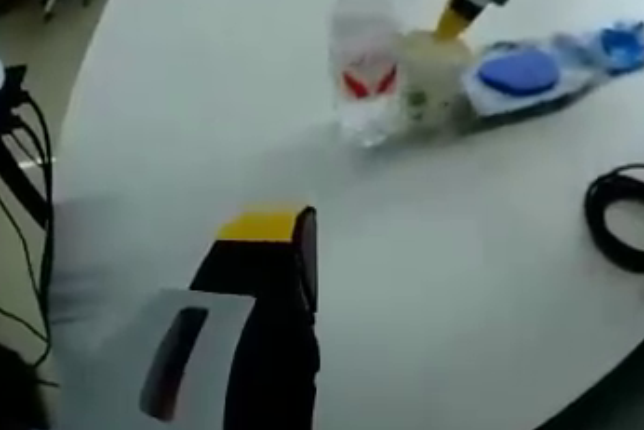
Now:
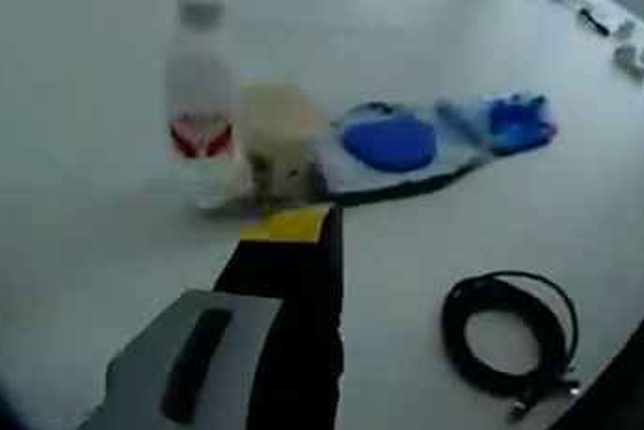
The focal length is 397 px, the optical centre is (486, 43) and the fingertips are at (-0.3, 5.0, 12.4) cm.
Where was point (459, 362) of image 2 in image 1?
[603, 244]
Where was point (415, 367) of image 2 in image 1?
[566, 251]
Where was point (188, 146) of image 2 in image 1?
[361, 87]
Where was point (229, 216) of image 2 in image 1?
[393, 150]
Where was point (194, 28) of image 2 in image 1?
out of view
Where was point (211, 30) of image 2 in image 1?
out of view
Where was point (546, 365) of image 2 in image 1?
out of view
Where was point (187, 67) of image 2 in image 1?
[354, 20]
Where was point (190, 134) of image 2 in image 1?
[363, 77]
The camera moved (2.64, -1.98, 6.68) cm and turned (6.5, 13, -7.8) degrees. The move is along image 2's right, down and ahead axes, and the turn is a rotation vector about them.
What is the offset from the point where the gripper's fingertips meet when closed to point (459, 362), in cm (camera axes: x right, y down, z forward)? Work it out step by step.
In image 1: (603, 244)
Lens distortion: too large to triangulate
Estimated depth ≈ 21.4 cm
Right of the camera ≈ -1.9 cm
Down from the camera ≈ 22.7 cm
From the fingertips = (right, down, depth) − fingertips = (-1.9, 22.7, 21.4) − (-0.3, 5.0, 12.4) = (-1.6, 17.7, 9.0) cm
Is that point where the fingertips would close? no
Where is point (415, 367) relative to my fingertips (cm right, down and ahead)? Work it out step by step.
In image 1: (566, 251)
Lens distortion: too large to triangulate
Estimated depth ≈ 20.5 cm
Right of the camera ≈ -5.0 cm
Down from the camera ≈ 22.7 cm
From the fingertips = (right, down, depth) − fingertips = (-5.0, 22.7, 20.5) − (-0.3, 5.0, 12.4) = (-4.7, 17.7, 8.1) cm
Is that point where the fingertips would close? no
